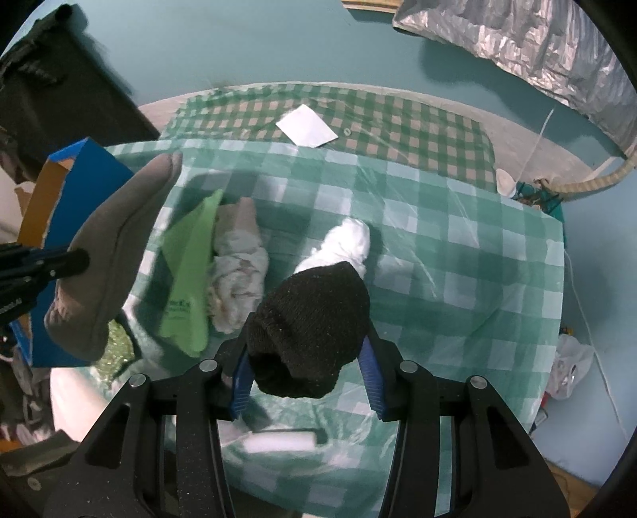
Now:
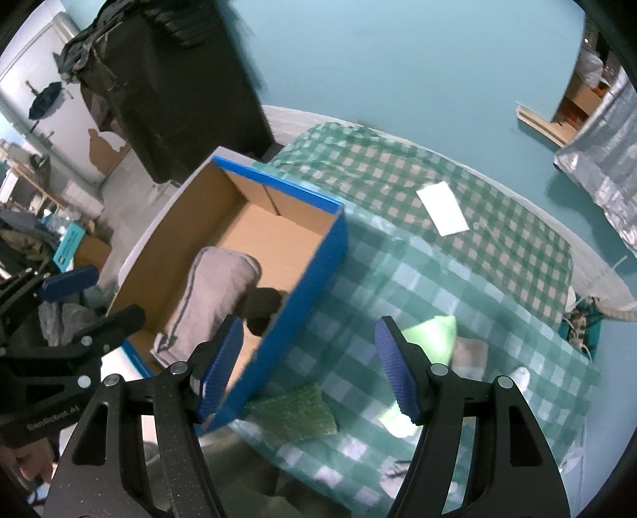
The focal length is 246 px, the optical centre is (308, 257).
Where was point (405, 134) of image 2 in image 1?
[255, 78]
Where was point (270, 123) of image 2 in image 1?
[151, 120]
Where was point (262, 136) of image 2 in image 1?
[145, 135]
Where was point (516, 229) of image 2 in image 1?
[401, 122]
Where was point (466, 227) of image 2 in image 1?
[334, 136]
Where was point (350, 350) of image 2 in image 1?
hidden
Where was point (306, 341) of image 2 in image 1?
hidden
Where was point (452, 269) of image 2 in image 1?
[225, 148]
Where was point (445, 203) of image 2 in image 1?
[306, 122]
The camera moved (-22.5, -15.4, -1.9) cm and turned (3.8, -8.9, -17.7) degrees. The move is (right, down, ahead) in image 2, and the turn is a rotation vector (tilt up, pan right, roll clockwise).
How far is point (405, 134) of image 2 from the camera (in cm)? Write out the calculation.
Same point in image 1: (255, 78)
Lens distortion: too large to triangulate
Depth by eye ~ 73.7 cm
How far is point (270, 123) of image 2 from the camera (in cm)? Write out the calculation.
Same point in image 1: (151, 120)
Lens distortion: too large to triangulate
Depth by eye ~ 108.8 cm
